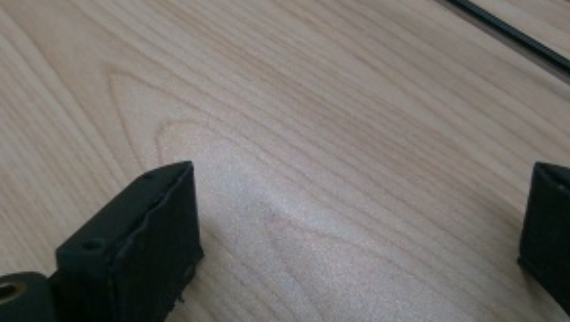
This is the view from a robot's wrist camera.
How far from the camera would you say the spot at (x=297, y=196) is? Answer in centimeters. That's 11.1 cm.
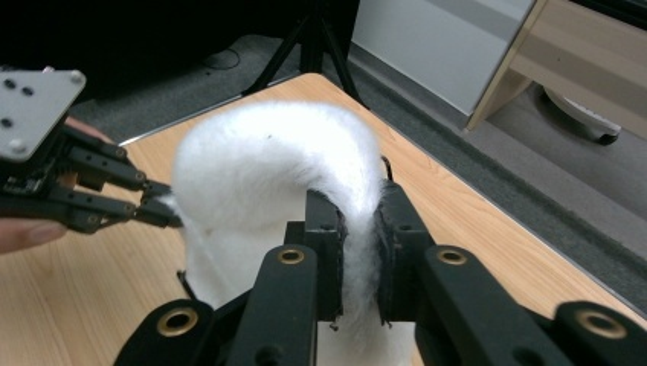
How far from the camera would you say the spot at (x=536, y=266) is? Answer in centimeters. That's 40.1 cm.
